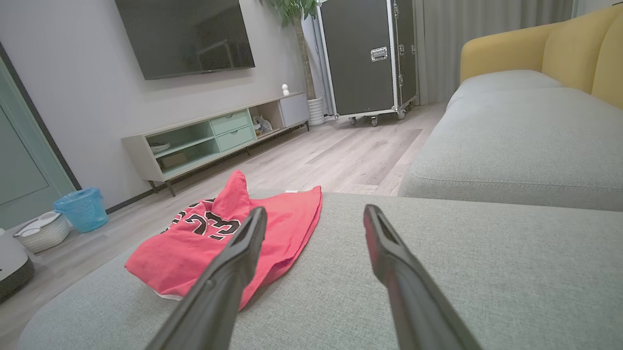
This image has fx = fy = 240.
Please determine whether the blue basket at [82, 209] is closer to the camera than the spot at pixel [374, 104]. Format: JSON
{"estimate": true}
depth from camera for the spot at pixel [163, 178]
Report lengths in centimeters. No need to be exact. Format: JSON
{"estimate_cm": 176}
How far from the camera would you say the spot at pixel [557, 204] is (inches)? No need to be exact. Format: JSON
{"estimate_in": 16}
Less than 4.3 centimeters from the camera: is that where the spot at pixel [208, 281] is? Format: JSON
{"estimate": false}
